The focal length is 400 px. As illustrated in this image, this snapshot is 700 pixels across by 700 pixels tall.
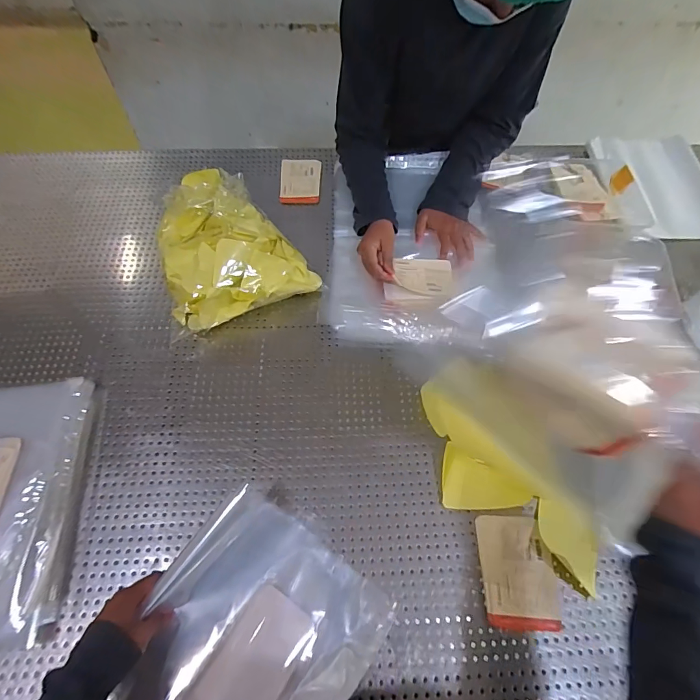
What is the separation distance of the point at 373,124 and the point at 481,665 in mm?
912

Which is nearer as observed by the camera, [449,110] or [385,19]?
[385,19]

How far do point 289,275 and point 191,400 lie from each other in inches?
10.62

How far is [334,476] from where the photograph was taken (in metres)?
0.60

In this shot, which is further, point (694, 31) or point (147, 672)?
point (694, 31)

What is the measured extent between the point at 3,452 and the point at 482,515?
26.64 inches

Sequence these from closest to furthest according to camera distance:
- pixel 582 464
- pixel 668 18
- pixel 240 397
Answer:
pixel 582 464, pixel 240 397, pixel 668 18

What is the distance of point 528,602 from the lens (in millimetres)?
512

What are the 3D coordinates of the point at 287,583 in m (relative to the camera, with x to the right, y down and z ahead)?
(-0.081, 0.301, 0.517)

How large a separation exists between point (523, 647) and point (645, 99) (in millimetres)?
1817

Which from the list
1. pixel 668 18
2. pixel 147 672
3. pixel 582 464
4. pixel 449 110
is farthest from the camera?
pixel 668 18

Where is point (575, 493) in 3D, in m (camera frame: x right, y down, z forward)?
(0.304, 0.195, 0.543)

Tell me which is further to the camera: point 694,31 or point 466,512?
point 694,31

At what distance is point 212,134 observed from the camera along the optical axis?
1499 mm

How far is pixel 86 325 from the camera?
875 mm

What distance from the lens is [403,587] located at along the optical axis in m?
0.53

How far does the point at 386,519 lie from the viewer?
22.53 inches

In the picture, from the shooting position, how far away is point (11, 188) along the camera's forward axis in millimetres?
830

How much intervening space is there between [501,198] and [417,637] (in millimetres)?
788

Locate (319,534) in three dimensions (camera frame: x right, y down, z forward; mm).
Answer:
(-42, 253, 551)

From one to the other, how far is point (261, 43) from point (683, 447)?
1485mm

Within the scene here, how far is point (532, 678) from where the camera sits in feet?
1.58

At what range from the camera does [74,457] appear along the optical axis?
0.57 meters
